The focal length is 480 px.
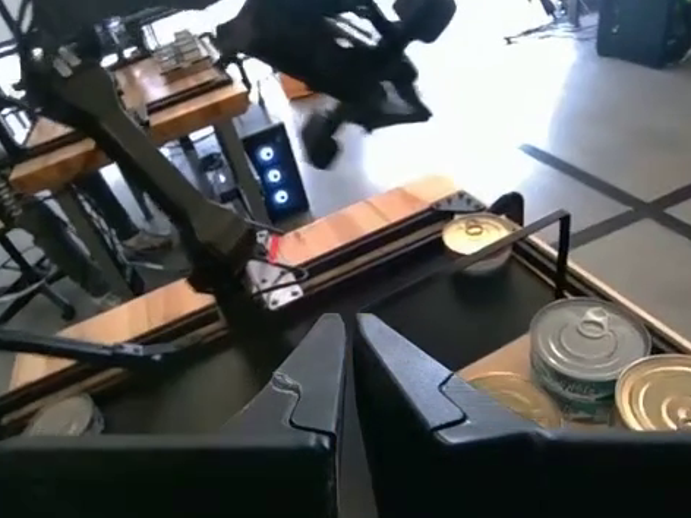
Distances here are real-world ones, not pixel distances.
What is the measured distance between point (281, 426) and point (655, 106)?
289.4 cm

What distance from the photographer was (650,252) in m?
1.697

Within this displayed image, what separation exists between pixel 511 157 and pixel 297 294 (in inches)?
77.85

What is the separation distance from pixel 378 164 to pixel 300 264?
1.926 m

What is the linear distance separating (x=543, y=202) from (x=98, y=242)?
1731mm

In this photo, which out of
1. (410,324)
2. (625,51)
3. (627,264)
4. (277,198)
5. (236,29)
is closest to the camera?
(236,29)

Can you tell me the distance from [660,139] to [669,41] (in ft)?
2.651

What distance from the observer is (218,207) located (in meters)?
0.571

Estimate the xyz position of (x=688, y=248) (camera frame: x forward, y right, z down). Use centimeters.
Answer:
(167.4, 114.9, -3.7)

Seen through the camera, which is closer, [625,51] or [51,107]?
[51,107]

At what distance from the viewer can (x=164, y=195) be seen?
1.748 ft

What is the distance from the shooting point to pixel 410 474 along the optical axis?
67 millimetres

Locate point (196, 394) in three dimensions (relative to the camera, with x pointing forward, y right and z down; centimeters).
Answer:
(57.3, -18.3, 16.6)

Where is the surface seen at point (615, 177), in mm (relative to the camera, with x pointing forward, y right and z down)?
(2049, 1115, -338)

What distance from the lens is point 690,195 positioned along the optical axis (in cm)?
187.4

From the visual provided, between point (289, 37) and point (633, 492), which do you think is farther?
point (289, 37)

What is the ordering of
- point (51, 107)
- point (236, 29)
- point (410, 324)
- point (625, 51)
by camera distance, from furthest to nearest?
point (625, 51)
point (410, 324)
point (51, 107)
point (236, 29)

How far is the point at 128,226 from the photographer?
2343 mm

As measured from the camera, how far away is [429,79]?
332.1 centimetres

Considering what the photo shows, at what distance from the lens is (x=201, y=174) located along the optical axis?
196.9 cm

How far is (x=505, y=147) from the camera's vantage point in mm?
2428

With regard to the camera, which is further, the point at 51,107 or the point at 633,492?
the point at 51,107

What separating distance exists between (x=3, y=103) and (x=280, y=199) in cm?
107.5
